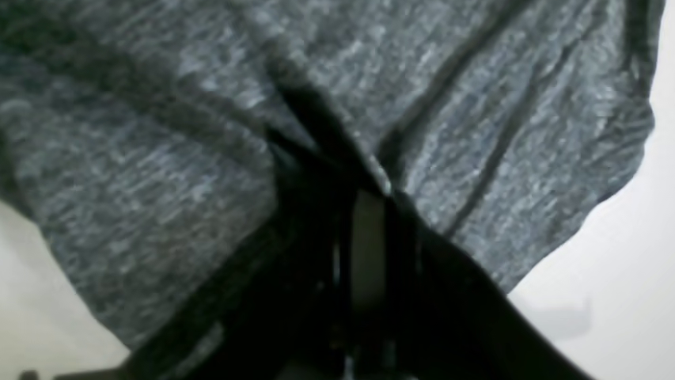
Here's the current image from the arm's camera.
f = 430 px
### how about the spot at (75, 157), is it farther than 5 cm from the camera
Yes

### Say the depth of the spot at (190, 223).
10.9 cm

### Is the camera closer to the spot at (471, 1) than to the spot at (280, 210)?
No

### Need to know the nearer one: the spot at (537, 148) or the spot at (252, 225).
The spot at (252, 225)

